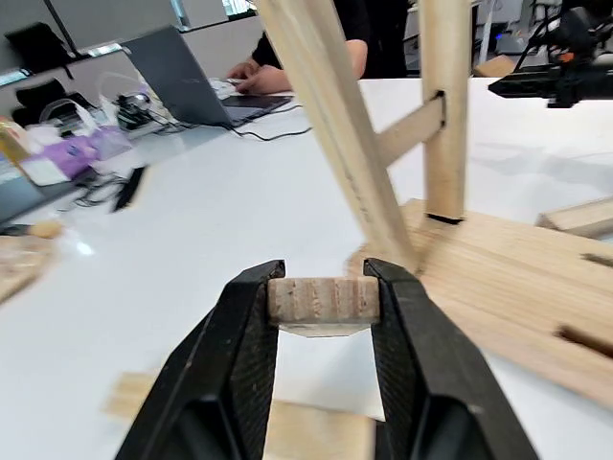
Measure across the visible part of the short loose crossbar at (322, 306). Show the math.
Real size ≈ 3.1 cm
Edges: (268, 307), (379, 306)
Size in the image = √((379 - 268)² + (307 - 306)²) = 111 px
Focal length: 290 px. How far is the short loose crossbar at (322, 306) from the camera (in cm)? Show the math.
Depth = focal length × real size / size in the image = 290 × 3.1 / 111 = 8.1 cm
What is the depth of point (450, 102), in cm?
22.4
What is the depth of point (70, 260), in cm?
43.7
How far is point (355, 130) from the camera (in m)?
0.17
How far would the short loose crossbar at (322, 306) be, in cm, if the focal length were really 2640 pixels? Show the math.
Depth = focal length × real size / size in the image = 2640 × 3.1 / 111 = 73.7 cm
